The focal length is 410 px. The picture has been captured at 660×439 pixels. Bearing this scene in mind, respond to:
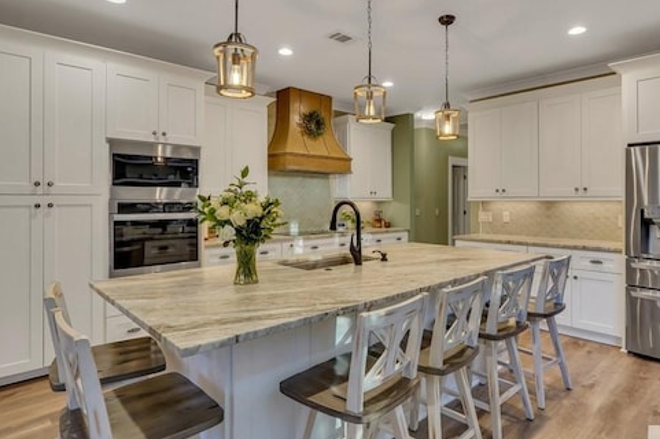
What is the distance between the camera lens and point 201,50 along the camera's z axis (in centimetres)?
378

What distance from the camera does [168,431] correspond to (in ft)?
4.45

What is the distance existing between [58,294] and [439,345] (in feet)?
5.44

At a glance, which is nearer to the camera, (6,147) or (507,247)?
(6,147)

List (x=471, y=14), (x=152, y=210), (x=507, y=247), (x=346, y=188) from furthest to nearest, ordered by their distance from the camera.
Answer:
(x=346, y=188), (x=507, y=247), (x=152, y=210), (x=471, y=14)

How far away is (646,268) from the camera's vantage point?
11.0 ft

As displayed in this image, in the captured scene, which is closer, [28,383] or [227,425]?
[227,425]

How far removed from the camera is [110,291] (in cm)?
192

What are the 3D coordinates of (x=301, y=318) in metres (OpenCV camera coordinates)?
(-0.10, 0.34, 1.46)

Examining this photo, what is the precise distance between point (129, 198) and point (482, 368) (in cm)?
296

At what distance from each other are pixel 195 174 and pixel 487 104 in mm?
3418

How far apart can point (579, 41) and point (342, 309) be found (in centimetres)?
333

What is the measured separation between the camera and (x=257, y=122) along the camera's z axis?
464 cm

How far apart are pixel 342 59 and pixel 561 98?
2.36 metres

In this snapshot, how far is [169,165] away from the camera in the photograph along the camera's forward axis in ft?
11.9

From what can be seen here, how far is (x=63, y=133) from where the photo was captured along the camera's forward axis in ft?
10.3

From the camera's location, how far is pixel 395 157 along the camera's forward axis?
625 cm

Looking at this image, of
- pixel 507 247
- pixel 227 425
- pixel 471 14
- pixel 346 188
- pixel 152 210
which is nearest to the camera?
pixel 227 425

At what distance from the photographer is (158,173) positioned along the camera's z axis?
3574 mm

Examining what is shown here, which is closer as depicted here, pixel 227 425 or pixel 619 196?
pixel 227 425

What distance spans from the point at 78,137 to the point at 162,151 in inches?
23.9

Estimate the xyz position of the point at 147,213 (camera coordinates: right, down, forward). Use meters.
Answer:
(-1.50, -0.06, 3.51)

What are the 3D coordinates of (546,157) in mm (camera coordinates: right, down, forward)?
(2363, -685, 4368)
